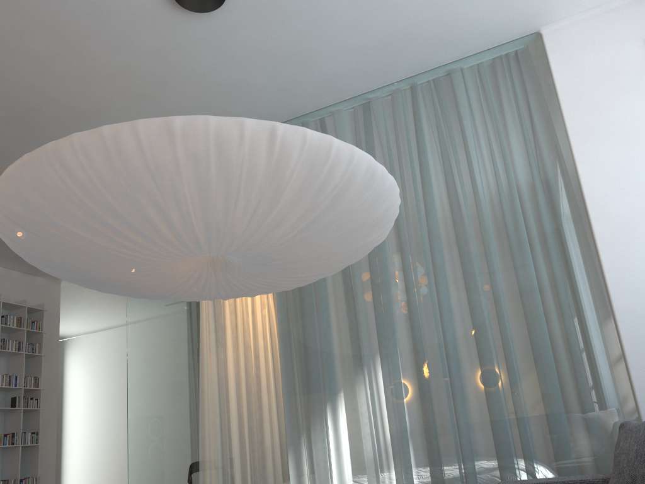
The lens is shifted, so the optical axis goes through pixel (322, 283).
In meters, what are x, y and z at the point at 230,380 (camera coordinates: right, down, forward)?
(-0.55, 0.57, 3.31)

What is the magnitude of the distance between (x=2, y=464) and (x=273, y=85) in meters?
4.25

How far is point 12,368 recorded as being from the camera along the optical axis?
5.27 metres

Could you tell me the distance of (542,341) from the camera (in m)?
2.65

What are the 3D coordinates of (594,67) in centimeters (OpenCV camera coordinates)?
(138, -110, 283)

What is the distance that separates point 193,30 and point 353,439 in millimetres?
2216

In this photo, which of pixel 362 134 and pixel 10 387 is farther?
pixel 10 387

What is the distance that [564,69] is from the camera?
2892 millimetres

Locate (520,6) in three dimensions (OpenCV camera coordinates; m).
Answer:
(1.00, -1.40, 2.81)

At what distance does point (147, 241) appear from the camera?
1.77 metres

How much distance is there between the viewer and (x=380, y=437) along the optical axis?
287cm

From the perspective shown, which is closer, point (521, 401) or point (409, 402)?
point (521, 401)

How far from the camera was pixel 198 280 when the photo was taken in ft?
7.29

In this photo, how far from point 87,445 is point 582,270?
734cm

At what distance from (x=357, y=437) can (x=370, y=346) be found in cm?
48

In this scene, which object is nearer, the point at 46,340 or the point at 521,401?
the point at 521,401

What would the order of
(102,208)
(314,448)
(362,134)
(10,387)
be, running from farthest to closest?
(10,387) > (362,134) > (314,448) > (102,208)

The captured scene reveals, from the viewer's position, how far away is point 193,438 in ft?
10.9

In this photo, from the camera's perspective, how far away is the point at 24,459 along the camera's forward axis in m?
5.23

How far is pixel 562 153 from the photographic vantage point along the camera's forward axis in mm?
2805

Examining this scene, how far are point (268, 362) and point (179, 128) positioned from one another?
1985 mm

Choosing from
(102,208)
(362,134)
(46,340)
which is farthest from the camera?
(46,340)

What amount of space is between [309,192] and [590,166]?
5.74 ft
